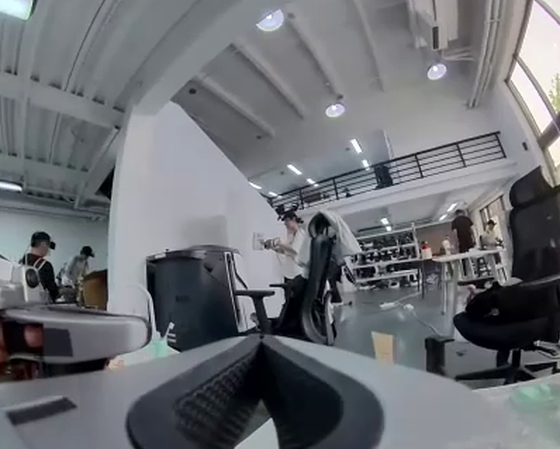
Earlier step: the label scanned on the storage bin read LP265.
For this image, is the spot at x=242, y=163 less than 4 m away from the camera?
nope

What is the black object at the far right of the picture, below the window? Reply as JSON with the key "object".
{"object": "office chair"}

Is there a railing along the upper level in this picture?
Yes, there is.

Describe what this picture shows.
A wide-angle view of a bright, high-ceilinged workspace with office chairs, tables, shelving and several people, seen from above a grey surface with a dark gripper in the foreground.

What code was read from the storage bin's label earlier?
The label on the storage bin read LP265.

What's the camera's distance to the point @ x=380, y=346?
0.39 m

